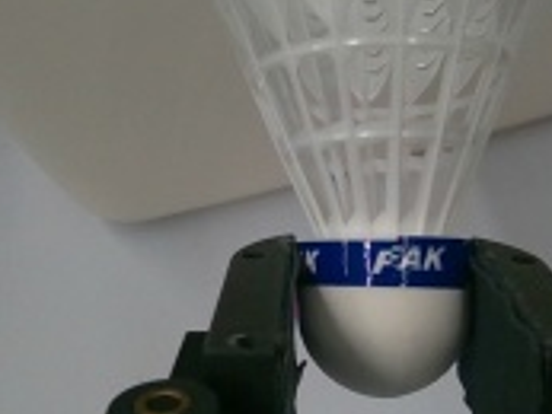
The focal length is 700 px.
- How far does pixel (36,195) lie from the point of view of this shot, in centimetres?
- Around 31.6 centimetres.
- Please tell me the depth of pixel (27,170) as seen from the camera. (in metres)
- Around 0.323 metres.
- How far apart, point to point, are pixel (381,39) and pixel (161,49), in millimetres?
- Around 126 millimetres.
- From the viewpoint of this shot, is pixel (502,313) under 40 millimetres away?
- No.
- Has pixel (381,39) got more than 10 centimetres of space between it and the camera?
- No.
